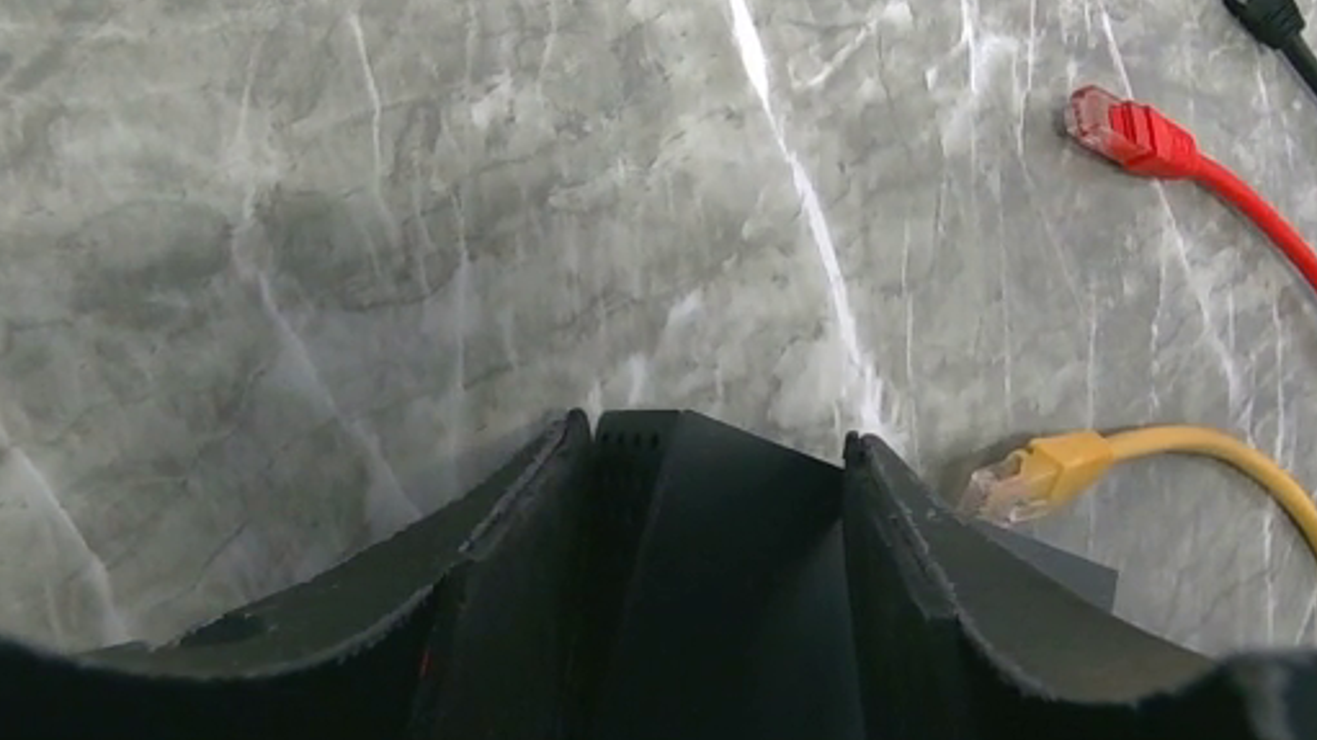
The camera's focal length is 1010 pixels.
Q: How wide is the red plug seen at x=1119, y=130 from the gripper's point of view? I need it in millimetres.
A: 16mm.
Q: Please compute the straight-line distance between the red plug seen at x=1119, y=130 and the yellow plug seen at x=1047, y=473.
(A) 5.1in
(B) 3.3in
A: (B)
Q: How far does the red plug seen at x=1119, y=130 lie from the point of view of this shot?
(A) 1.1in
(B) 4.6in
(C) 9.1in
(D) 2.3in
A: (C)
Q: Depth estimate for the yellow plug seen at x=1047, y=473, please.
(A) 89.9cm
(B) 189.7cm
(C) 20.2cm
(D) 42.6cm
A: (C)
